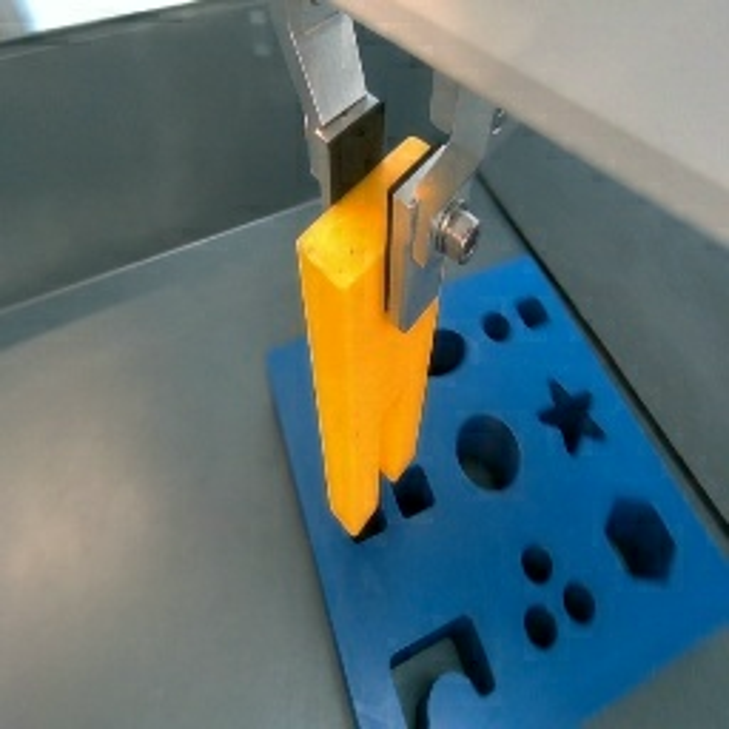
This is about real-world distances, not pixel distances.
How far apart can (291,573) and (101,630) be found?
12.4 cm

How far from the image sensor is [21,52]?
32.5cm

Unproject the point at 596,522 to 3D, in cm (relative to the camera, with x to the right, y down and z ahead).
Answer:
(14.9, 7.4, 27.4)

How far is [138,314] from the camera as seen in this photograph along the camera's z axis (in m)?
0.397

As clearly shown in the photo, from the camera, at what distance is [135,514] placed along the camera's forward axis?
317 mm

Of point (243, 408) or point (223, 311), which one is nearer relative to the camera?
point (243, 408)

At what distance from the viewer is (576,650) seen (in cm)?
24.1

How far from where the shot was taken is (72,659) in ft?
0.901

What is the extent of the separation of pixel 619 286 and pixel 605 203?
2.27 inches

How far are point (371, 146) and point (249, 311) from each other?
0.933ft

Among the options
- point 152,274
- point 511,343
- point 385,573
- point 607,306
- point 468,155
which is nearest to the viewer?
point 468,155

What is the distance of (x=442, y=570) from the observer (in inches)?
10.16

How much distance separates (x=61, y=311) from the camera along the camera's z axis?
15.59 inches

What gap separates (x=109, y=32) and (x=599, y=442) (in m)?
0.426

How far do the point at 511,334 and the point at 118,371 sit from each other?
0.320 metres

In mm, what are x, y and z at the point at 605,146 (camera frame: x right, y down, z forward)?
(36, -24, 64)

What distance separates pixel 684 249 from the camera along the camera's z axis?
1.146ft

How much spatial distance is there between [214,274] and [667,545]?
390 millimetres

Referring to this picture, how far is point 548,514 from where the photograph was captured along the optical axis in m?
0.275

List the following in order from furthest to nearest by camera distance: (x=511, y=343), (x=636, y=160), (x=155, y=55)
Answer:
1. (x=155, y=55)
2. (x=511, y=343)
3. (x=636, y=160)

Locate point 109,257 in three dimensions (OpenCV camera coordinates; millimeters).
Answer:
(-232, -75, 414)

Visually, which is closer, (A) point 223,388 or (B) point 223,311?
(A) point 223,388

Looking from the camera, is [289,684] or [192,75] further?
[192,75]
